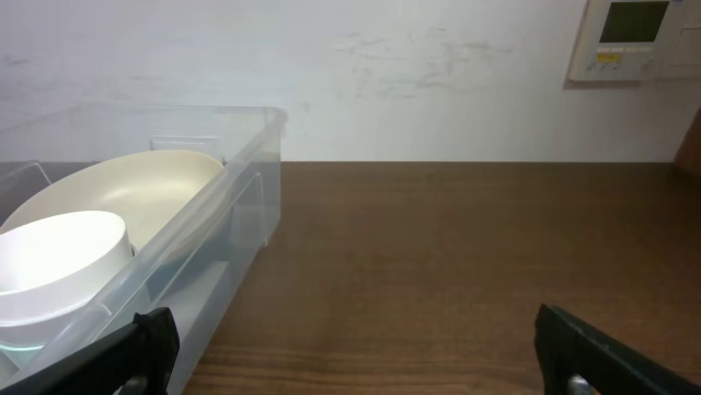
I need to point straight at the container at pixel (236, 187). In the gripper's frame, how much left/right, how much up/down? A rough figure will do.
90 mm left and 40 mm down

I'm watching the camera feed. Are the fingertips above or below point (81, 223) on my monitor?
below

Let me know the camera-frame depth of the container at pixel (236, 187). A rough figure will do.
~284 mm

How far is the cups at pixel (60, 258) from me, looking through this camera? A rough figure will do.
~240 mm

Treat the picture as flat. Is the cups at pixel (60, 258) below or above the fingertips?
above

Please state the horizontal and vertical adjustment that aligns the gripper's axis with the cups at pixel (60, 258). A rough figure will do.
196 mm left and 67 mm down

